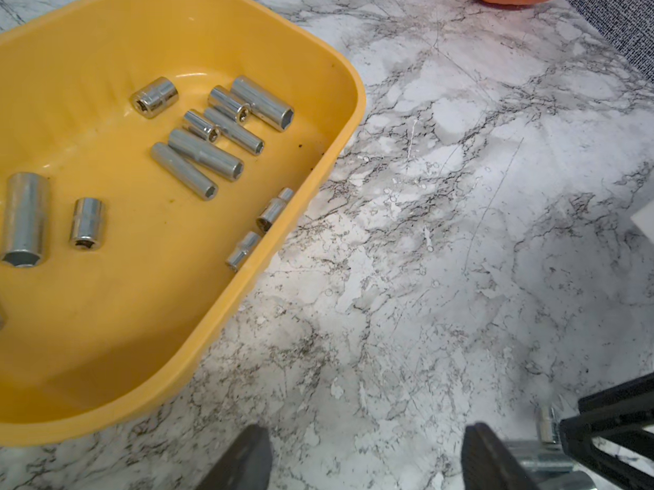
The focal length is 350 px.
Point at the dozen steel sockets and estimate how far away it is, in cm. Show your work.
Location: (199, 147)
Endpoints: (169, 134), (241, 173)
Span in pixels = sqrt((241 - 169)^2 + (173 - 134)^2) = 82 px
True span: about 4.9 cm
Distance = focal length * true span / span in pixels = 350 * 4.9 / 82 = 20.9 cm
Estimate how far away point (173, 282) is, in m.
0.191
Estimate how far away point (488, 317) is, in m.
0.239
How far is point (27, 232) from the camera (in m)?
0.171
